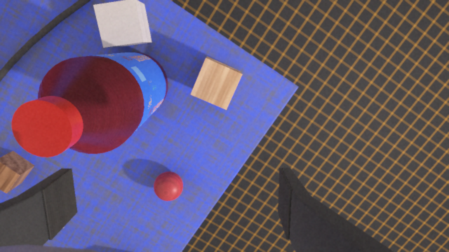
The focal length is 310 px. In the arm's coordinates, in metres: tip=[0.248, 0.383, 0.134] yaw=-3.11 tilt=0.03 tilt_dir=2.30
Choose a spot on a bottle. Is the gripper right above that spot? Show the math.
Bottle: pixel (90, 103)
Spot straight below the gripper: (201, 106)
Gap right in the picture ≈ -0.054 m
Gap up in the picture ≈ 0.034 m
Picture right, in the arm's axes = (cos(yaw), sin(yaw)) = (cos(-3.11), sin(-3.11)) = (-1.000, -0.032)
Picture up, in the arm's axes = (-sin(yaw), cos(yaw)) = (0.032, -1.000)
Move = gap right × picture right + gap up × picture up = -0.054 × (-1.000, -0.032) + 0.034 × (0.032, -1.000) = (0.055, -0.032) m
Target = tip + move = (0.248, 0.383) + (0.055, -0.032) = (0.303, 0.351) m
Distance to move = √(0.055² + (-0.032)²) = 0.064 m
Lined up (within 0.02 m)? 0.064 ≥ 0.02, so no
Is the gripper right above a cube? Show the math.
Cube: pixel (216, 82)
Spot straight below the gripper: (201, 106)
Gap right in the picture ≈ 0.018 m
Gap up in the picture ≈ 0.031 m
Picture right, in the arm's axes = (cos(yaw), sin(yaw)) = (cos(-3.11), sin(-3.11)) = (-1.000, -0.032)
Picture up, in the arm's axes = (-sin(yaw), cos(yaw)) = (0.032, -1.000)
Move = gap right × picture right + gap up × picture up = 0.018 × (-1.000, -0.032) + 0.031 × (0.032, -1.000) = (-0.017, -0.032) m
Target = tip + move = (0.248, 0.383) + (-0.017, -0.032) = (0.231, 0.351) m
Distance to move = √((-0.017)² + (-0.032)²) = 0.036 m
Lined up (within 0.02 m)? 0.036 ≥ 0.02, so no
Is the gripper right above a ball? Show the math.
Ball: pixel (168, 186)
Spot straight below the gripper: (201, 106)
Gap right in the picture ≈ -0.035 m
Gap up in the picture ≈ -0.081 m
Picture right, in the arm's axes = (cos(yaw), sin(yaw)) = (cos(-3.11), sin(-3.11)) = (-1.000, -0.032)
Picture up, in the arm's axes = (-sin(yaw), cos(yaw)) = (0.032, -1.000)
Move = gap right × picture right + gap up × picture up = -0.035 × (-1.000, -0.032) + (-0.081) × (0.032, -1.000) = (0.032, 0.082) m
Target = tip + move = (0.248, 0.383) + (0.032, 0.082) = (0.280, 0.465) m
Distance to move = √(0.032² + 0.082²) = 0.088 m
Lined up (within 0.02 m)? 0.088 ≥ 0.02, so no
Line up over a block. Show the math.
Block: pixel (123, 23)
Spot straight below the gripper: (201, 106)
Gap right in the picture ≈ -0.067 m
Gap up in the picture ≈ 0.086 m
Picture right, in the arm's axes = (cos(yaw), sin(yaw)) = (cos(-3.11), sin(-3.11)) = (-1.000, -0.032)
Picture up, in the arm's axes = (-sin(yaw), cos(yaw)) = (0.032, -1.000)
Move = gap right × picture right + gap up × picture up = -0.067 × (-1.000, -0.032) + 0.086 × (0.032, -1.000) = (0.070, -0.084) m
Target = tip + move = (0.248, 0.383) + (0.070, -0.084) = (0.318, 0.299) m
Distance to move = √(0.070² + (-0.084)²) = 0.109 m
Lined up before the move (within 0.02 m)? 0.109 ≥ 0.02, so no
